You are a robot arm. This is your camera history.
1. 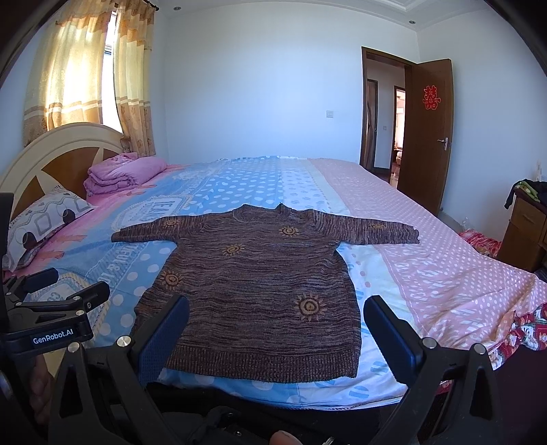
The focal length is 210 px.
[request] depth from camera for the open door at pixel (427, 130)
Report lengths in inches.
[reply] 73.1 inches.
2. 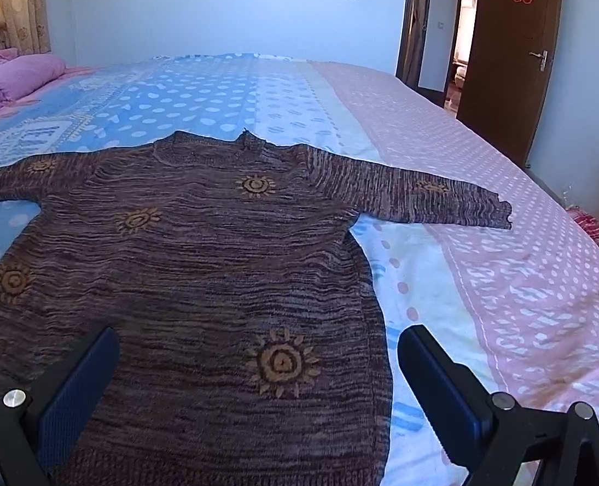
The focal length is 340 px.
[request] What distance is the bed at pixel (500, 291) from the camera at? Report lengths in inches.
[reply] 12.5 inches.
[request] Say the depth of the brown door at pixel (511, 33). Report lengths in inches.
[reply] 70.6 inches.
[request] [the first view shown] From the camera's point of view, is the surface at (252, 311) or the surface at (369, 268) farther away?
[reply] The surface at (369, 268).
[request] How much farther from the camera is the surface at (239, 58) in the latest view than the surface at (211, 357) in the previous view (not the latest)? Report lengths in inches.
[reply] 40.3 inches.
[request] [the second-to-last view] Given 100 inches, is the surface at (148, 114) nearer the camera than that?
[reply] Yes.
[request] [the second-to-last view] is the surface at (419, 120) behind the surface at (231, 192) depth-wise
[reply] Yes.
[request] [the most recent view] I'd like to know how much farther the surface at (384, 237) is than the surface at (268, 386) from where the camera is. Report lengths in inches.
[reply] 5.7 inches.
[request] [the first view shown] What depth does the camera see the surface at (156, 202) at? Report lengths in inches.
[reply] 30.6 inches.
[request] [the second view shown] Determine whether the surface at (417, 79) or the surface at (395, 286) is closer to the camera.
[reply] The surface at (395, 286).
